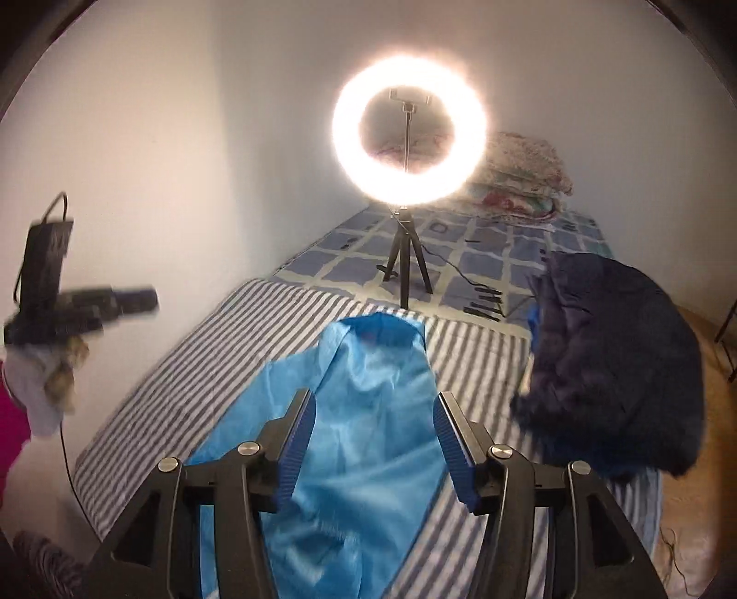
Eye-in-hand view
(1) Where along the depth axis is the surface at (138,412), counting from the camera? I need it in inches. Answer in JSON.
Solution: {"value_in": 14.8}
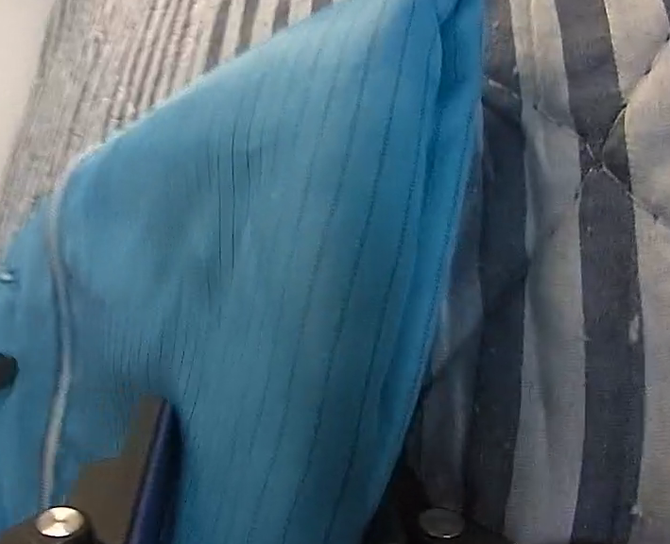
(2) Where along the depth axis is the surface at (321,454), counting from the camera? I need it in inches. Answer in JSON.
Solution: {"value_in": 3.4}
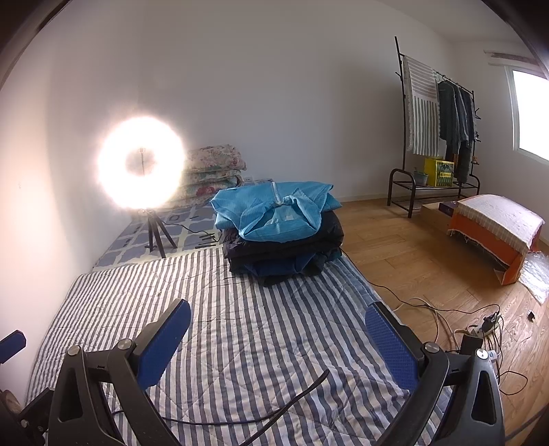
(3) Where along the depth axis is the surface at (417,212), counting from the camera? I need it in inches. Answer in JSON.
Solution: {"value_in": 63.0}
